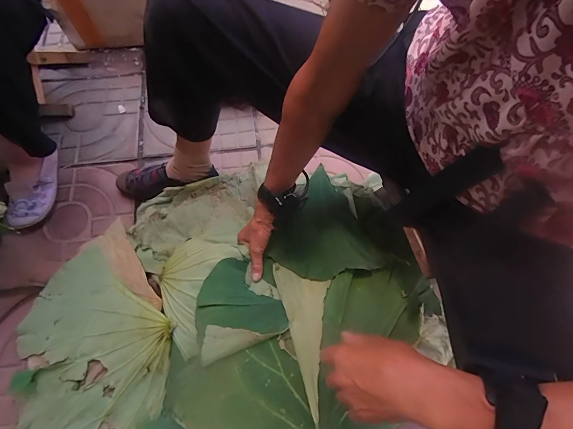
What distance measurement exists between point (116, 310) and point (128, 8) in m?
0.80

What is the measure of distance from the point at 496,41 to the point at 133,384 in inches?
28.83

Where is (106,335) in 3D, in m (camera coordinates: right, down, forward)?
(-0.358, 0.240, 0.641)

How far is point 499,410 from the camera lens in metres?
0.24

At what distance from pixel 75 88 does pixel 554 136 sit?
42.43 inches

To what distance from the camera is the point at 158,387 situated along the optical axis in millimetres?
598

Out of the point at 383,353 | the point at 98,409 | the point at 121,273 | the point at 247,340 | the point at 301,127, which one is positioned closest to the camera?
the point at 383,353

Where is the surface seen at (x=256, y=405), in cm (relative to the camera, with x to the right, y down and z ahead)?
(-4.7, 30.3, 50.8)

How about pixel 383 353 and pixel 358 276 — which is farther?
pixel 358 276

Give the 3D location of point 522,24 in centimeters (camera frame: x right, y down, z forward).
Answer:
(15.1, -12.2, 20.6)

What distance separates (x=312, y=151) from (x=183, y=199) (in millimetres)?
384

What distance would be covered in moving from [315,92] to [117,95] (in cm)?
74.9

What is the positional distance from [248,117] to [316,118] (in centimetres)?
52.9

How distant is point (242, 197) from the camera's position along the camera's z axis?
28.95 inches

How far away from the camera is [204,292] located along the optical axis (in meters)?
0.56

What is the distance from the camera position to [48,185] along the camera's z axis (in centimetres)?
73.6

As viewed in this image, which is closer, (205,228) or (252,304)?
(252,304)

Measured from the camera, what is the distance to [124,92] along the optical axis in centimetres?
90.3

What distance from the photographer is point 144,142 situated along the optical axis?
843 mm

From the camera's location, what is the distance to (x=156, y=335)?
614 millimetres

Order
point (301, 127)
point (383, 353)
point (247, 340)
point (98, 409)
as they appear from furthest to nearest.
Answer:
point (98, 409)
point (247, 340)
point (301, 127)
point (383, 353)

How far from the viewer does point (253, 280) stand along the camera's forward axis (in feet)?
1.94

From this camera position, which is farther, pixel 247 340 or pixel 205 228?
pixel 205 228
